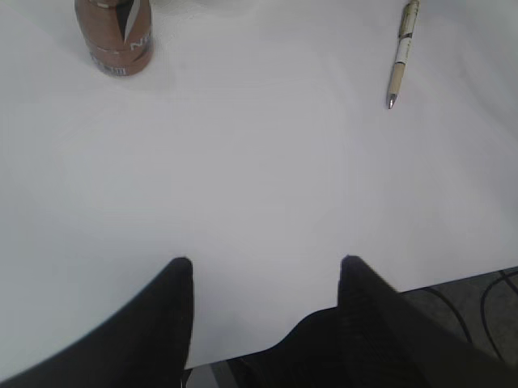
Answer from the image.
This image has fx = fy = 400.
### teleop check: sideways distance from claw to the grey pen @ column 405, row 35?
164 mm to the right.

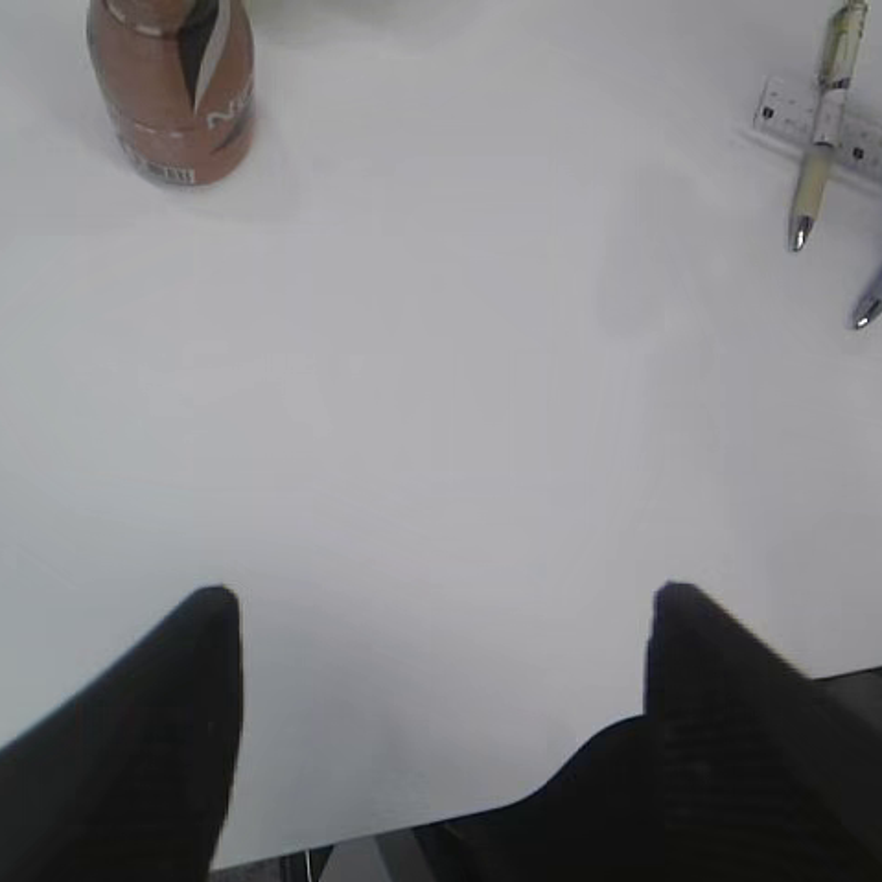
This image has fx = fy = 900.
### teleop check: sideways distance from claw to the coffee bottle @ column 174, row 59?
88 mm to the left.

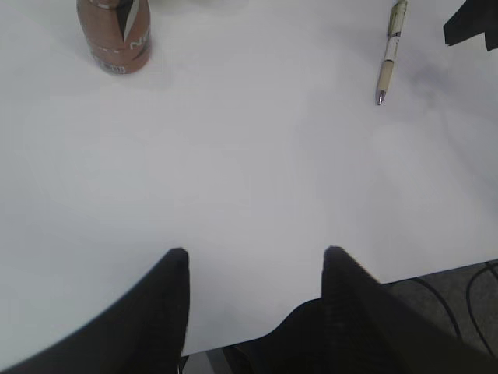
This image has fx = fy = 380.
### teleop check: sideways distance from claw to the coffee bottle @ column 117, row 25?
105 mm to the left.

